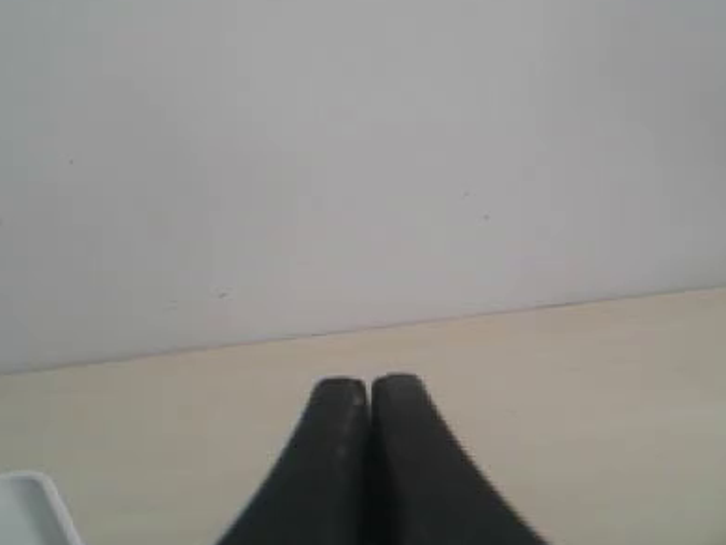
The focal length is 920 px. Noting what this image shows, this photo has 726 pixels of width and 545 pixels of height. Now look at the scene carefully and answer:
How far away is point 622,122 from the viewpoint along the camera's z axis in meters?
0.693

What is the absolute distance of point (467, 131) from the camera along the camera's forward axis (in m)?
0.686

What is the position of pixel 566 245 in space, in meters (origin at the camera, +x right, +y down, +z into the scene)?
(0.161, -0.022, 0.730)

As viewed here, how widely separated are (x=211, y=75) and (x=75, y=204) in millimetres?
143

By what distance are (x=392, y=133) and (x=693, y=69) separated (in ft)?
0.750

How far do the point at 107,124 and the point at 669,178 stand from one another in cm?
42.8

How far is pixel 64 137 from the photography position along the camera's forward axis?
0.664m

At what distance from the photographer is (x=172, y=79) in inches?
25.67

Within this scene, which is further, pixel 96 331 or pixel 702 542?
pixel 96 331

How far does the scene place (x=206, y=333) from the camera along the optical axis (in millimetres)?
738

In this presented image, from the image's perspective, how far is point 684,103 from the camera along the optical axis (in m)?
0.691

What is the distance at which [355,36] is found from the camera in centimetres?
65.0

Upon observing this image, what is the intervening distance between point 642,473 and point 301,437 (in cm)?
46.2

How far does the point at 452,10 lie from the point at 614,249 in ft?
0.766

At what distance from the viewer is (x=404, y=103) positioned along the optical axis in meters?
0.674

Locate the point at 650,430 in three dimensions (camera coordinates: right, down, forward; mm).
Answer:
(171, 93, 565)

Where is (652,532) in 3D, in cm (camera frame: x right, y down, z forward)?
(14.4, 12.9, 47.8)

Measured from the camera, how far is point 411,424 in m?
0.103

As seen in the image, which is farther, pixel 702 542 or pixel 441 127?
pixel 441 127

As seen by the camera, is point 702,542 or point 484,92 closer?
point 702,542

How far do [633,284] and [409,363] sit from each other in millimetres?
205
